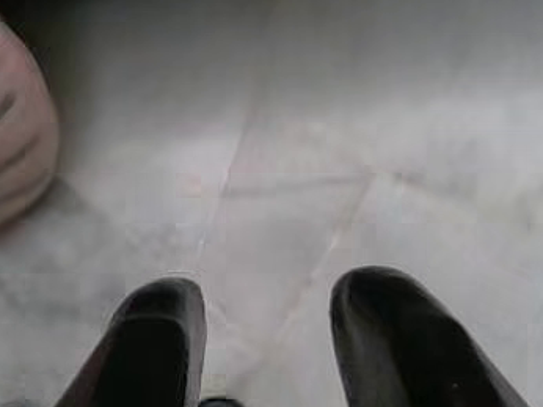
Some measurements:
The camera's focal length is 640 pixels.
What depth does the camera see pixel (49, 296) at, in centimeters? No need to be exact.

The depth is 64 cm.

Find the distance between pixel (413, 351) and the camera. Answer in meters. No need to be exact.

Approximately 0.07 m.

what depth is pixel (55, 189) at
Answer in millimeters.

Maybe 666 mm.

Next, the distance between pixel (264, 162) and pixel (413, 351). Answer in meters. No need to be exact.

It's about 0.59 m.

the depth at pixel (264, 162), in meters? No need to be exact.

It's about 0.66 m away.

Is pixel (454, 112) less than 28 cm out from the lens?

no

